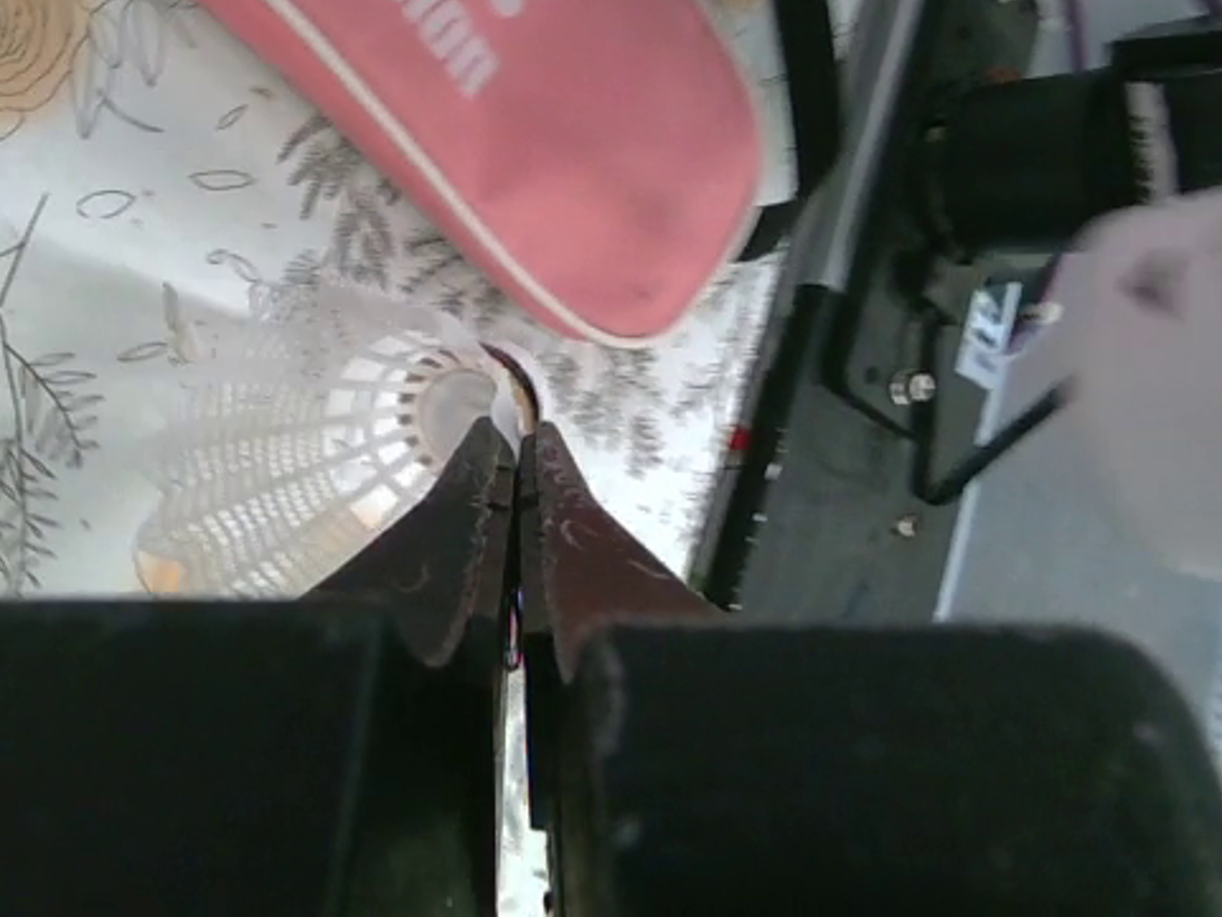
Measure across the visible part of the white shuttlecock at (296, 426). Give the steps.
Real size ≈ 8.7 cm
Endpoints: (137, 541), (446, 318)
Size in the image = √((446 - 137)² + (541 - 318)²) = 381 px
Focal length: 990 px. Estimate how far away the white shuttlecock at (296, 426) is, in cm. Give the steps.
Depth = focal length · real size / size in the image = 990 · 8.7 / 381 = 22.6 cm
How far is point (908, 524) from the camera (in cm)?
36.6
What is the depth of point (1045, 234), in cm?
33.9
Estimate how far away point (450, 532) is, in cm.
9.8
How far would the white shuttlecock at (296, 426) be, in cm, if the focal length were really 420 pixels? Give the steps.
Depth = focal length · real size / size in the image = 420 · 8.7 / 381 = 9.6 cm
